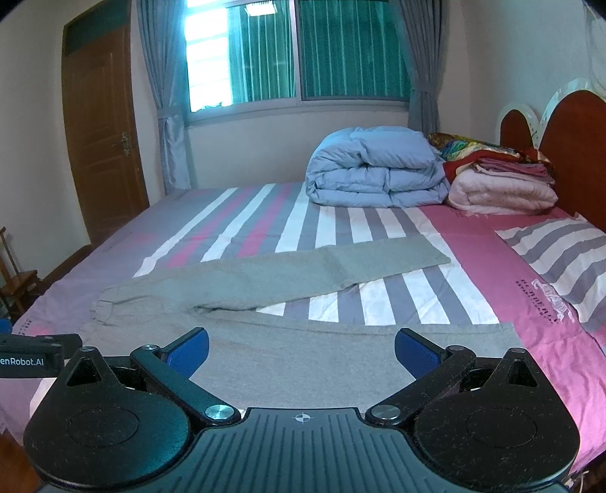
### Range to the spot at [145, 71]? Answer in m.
1.51

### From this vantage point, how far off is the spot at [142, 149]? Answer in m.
1.81

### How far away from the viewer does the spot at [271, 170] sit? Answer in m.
1.86

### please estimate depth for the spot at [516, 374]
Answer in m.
0.07

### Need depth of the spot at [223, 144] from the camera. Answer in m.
1.80

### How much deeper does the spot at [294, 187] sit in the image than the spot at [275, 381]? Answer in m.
0.95

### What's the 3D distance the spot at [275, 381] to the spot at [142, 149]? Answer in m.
2.11

